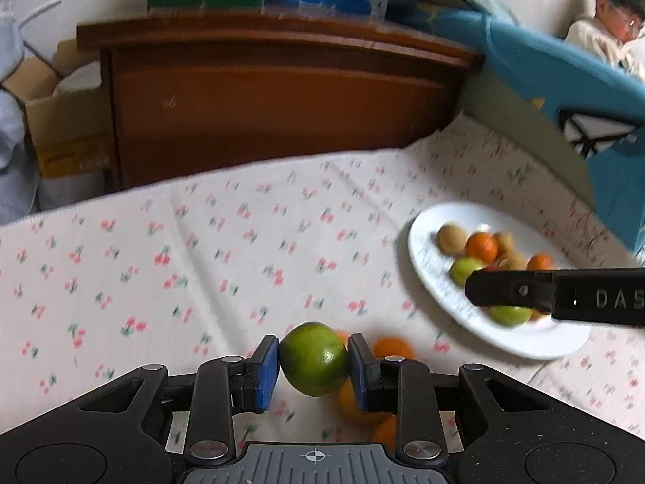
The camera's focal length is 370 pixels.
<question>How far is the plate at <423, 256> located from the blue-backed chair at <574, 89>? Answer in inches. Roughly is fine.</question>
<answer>11 inches</answer>
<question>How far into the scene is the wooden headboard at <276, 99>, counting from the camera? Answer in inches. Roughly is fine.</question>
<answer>15 inches</answer>
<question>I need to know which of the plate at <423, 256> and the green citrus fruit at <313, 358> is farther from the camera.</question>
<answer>the plate</answer>
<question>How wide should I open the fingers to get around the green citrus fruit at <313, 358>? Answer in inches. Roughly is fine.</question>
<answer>1 inch</answer>
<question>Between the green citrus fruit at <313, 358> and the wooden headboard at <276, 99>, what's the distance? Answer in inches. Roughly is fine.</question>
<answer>13 inches</answer>
